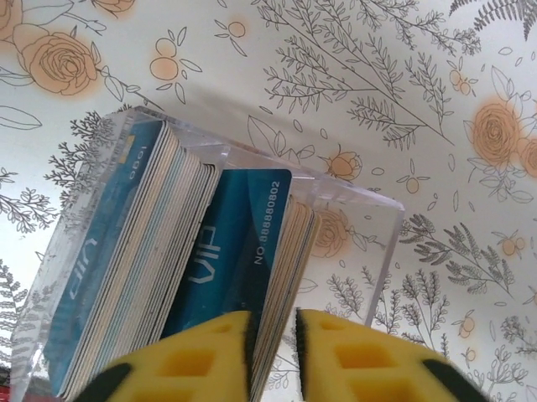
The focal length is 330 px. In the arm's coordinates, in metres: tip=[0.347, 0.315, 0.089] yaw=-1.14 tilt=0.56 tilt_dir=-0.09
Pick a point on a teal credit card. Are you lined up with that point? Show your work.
Teal credit card: at (226, 278)
Spot straight below the gripper: (271, 321)
Error right in the picture ≈ -0.013 m
Error up in the picture ≈ 0.013 m
Picture right, in the arm's axes = (cos(yaw), sin(yaw)) = (cos(-1.14), sin(-1.14)) = (0.418, -0.909)
Picture up, in the arm's axes = (-sin(yaw), cos(yaw)) = (0.909, 0.418)
Move = error right · picture right + error up · picture up = -0.013 · (0.418, -0.909) + 0.013 · (0.909, 0.418) = (0.006, 0.017) m
New position = tip + move = (0.347, 0.315) + (0.006, 0.017) = (0.353, 0.332) m
Distance to move = √(0.006² + 0.017²) = 0.018 m
Lined up (within 0.02 m)? 0.018 < 0.02, so yes
